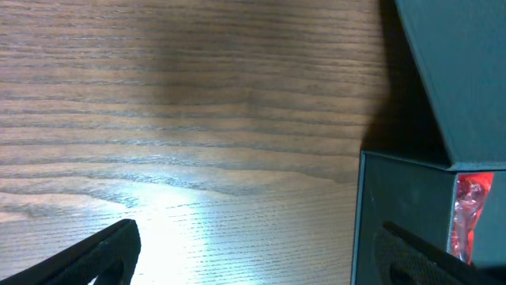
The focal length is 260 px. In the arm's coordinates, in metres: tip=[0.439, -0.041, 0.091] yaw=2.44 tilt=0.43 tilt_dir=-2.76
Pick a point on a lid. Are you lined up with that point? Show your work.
Lid: pixel (454, 28)
Spot straight below the gripper: (225, 177)
Gap right in the image ≈ 0.141 m
Gap up in the image ≈ 0.104 m
Image right, in the arm's axes = (cos(yaw), sin(yaw)) = (cos(2.44), sin(2.44)) = (-0.764, 0.645)
Image up, in the arm's axes = (-sin(yaw), cos(yaw)) = (-0.645, -0.764)
Move = gap right · image right + gap up · image up = 0.141 · (-0.764, 0.645) + 0.104 · (-0.645, -0.764) = (-0.175, 0.011) m
New position = tip + move = (0.439, -0.041) + (-0.175, 0.011) = (0.264, -0.030) m
Distance to move = √((-0.175)² + 0.011²) = 0.175 m
Lined up (within 0.02 m)? 0.175 ≥ 0.02, so no
